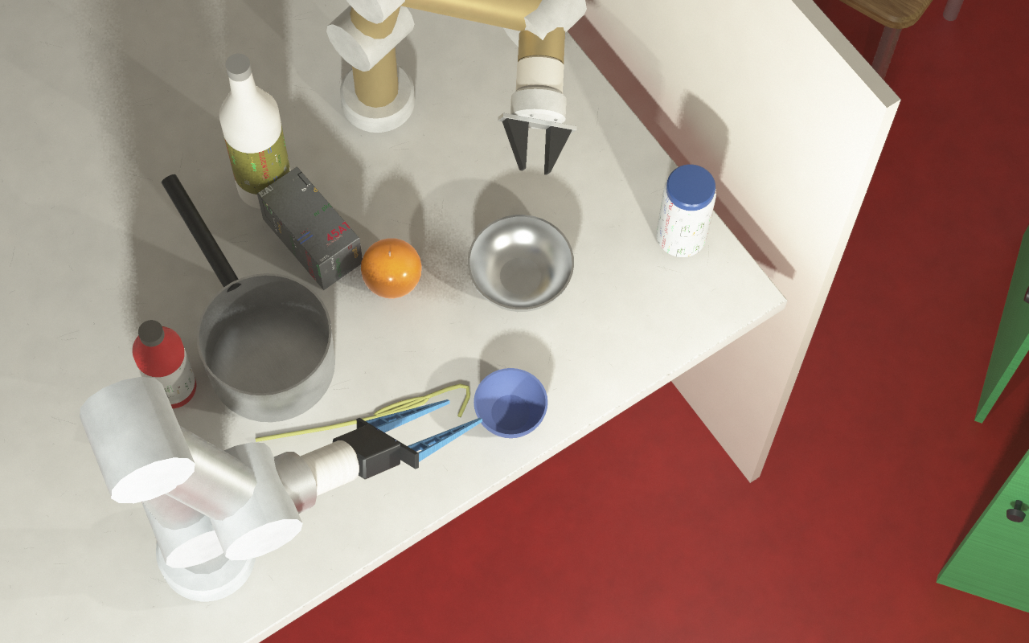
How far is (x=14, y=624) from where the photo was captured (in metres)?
2.283

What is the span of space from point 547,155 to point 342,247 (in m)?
0.292

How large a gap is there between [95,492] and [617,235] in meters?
0.766

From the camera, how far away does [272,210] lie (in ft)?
8.033

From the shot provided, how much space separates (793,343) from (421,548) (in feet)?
2.599

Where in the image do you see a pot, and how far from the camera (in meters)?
(259, 333), 2.449 meters

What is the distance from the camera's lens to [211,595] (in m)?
2.274

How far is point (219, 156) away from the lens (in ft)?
8.422

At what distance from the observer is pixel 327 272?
244.8cm

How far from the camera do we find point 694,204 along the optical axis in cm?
237.9

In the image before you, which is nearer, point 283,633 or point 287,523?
point 287,523

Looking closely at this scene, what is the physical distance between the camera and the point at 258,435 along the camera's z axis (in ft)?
7.850

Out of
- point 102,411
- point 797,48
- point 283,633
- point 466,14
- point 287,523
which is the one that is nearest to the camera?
point 102,411

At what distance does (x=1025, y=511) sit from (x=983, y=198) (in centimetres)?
85.9

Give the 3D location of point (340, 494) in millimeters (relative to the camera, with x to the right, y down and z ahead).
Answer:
(-221, 220, 2360)

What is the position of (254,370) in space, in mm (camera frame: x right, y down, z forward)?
(-339, 64, 2426)

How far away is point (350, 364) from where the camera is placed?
2436 mm

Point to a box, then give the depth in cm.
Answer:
(310, 227), 243.9 cm

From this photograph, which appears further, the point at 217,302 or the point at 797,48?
the point at 217,302
